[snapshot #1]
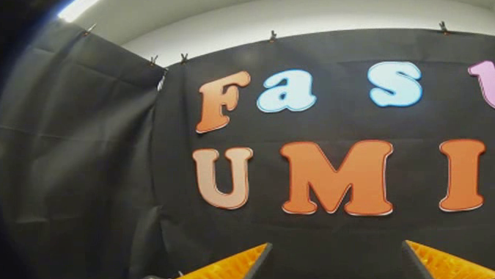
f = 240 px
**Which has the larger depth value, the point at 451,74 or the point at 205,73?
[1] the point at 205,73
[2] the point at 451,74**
1

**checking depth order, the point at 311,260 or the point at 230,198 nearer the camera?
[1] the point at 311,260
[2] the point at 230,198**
1

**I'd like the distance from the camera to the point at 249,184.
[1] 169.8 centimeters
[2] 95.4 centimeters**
2

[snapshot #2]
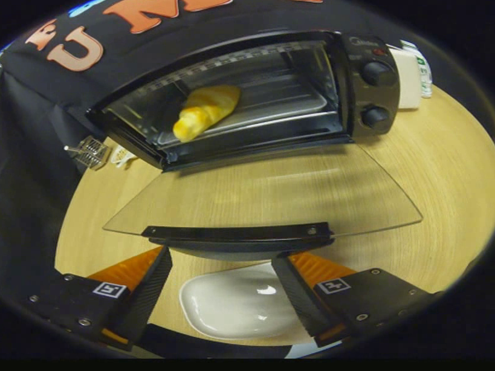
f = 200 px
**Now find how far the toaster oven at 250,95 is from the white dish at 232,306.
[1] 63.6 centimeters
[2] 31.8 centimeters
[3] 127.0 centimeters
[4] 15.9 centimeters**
2

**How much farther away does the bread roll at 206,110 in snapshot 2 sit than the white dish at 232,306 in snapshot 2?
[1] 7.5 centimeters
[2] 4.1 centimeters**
2

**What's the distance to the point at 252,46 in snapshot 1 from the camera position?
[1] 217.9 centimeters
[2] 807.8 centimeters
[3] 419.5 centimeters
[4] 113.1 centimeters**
4

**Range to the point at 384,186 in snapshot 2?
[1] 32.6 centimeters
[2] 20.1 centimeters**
2

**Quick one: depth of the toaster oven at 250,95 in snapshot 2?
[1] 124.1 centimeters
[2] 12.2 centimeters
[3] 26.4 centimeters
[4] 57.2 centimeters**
3

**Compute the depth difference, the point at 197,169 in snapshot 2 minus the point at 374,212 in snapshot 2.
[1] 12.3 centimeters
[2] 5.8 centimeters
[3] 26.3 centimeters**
1

